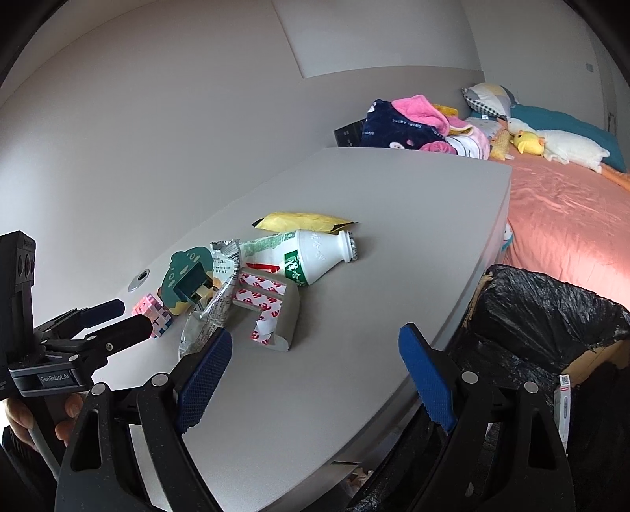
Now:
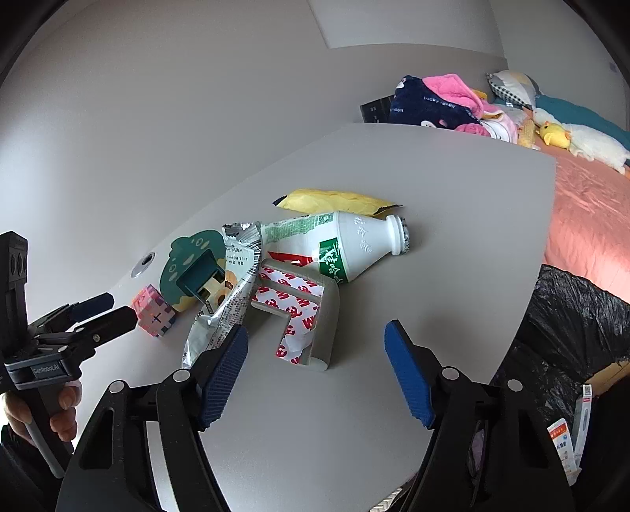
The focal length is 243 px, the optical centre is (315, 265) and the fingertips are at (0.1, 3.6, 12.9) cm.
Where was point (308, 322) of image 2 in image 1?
[275, 314]
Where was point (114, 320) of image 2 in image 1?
[129, 328]
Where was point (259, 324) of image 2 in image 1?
[240, 320]
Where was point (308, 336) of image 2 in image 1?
[274, 321]
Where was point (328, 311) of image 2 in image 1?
[289, 305]
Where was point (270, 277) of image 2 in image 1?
[247, 281]
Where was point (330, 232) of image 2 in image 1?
[292, 246]
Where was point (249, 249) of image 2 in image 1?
[230, 260]
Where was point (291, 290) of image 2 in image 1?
[263, 291]
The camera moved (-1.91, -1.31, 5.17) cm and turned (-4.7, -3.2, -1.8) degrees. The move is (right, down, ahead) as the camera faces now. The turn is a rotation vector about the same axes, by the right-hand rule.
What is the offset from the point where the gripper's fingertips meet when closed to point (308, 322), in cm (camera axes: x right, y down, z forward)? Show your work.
In image 1: (275, 314)
Lens distortion: small
With the camera's turn undone = (275, 314) rotated by (4.7, 3.2, 1.8) degrees = (288, 292)
Shift in y = 292 − 322 = -30 px
Pixels from centre = 292 − 265 = 27 px
Depth = (focal length × move down − pixels from centre × move ahead) ÷ shift = (243 × (-1.31) − 27 × 5.17) ÷ (-30) = (-318.33 − 139.59) ÷ (-30) = -457.92 ÷ (-30) = 15.3 cm
Right of the camera = (x − centre x) × depth ÷ focal length = (308 − 315) × 15.3 ÷ 243 = -0.4 cm
Down from the camera = (y − centre y) × depth ÷ focal length = (322 − 265) × 15.3 ÷ 243 = 3.6 cm
Offset = (right, down, depth) − fingertips = (-0.4, 3.6, 15.3) − (0.1, 3.6, 12.9) = (-0.5, 0.0, 2.4) cm
Between the fingers? no
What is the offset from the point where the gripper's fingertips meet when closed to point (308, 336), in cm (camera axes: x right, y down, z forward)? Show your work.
In image 1: (274, 321)
Lens distortion: small
With the camera's turn undone = (274, 321) rotated by (4.7, 3.2, 1.8) degrees = (287, 299)
Shift in y = 299 − 336 = -37 px
Pixels from centre = 299 − 265 = 34 px
Depth = (focal length × move down − pixels from centre × move ahead) ÷ shift = (243 × (-1.31) − 34 × 5.17) ÷ (-37) = (-318.33 − 175.78) ÷ (-37) = -494.11 ÷ (-37) = 13.4 cm
Right of the camera = (x − centre x) × depth ÷ focal length = (308 − 315) × 13.4 ÷ 243 = -0.4 cm
Down from the camera = (y − centre y) × depth ÷ focal length = (336 − 265) × 13.4 ÷ 243 = 3.9 cm
Offset = (right, down, depth) − fingertips = (-0.4, 3.9, 13.4) − (0.1, 3.6, 12.9) = (-0.5, 0.3, 0.5) cm
Between the fingers? yes
